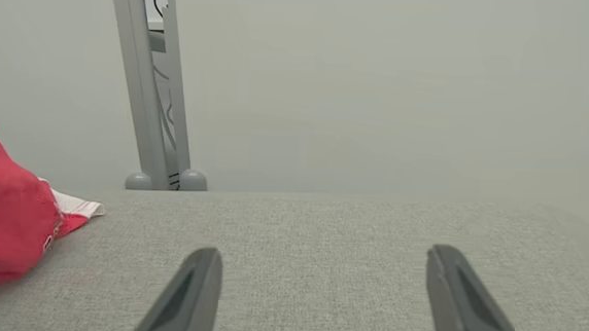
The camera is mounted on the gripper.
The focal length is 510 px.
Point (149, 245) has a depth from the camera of 14 in.
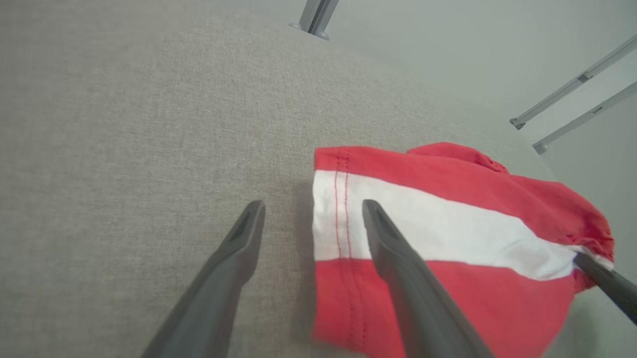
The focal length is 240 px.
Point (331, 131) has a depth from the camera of 8 in.
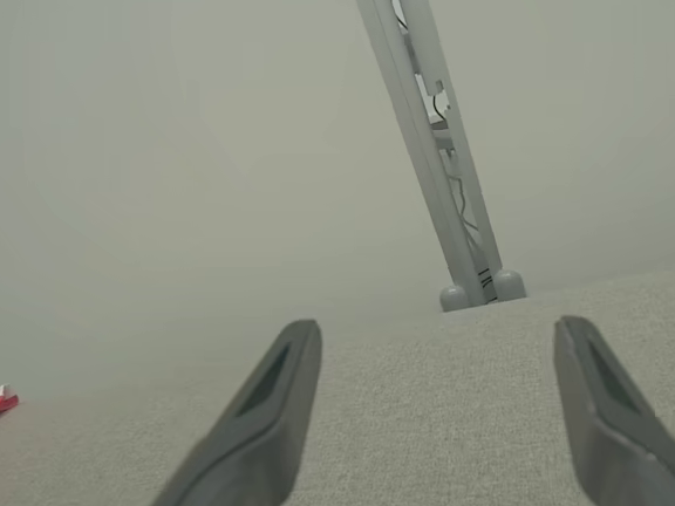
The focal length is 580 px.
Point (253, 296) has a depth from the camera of 34 in.
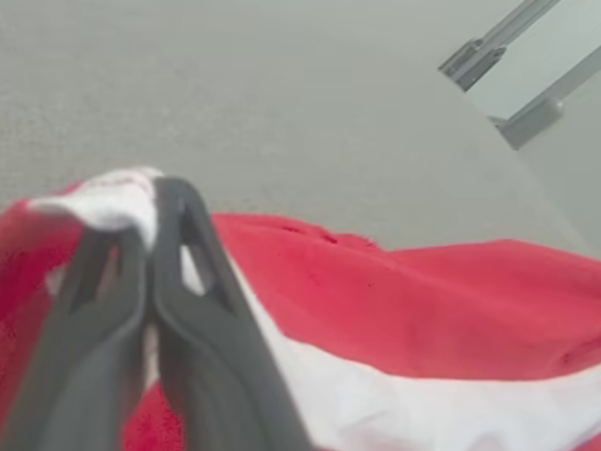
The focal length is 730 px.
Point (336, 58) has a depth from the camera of 20 in.
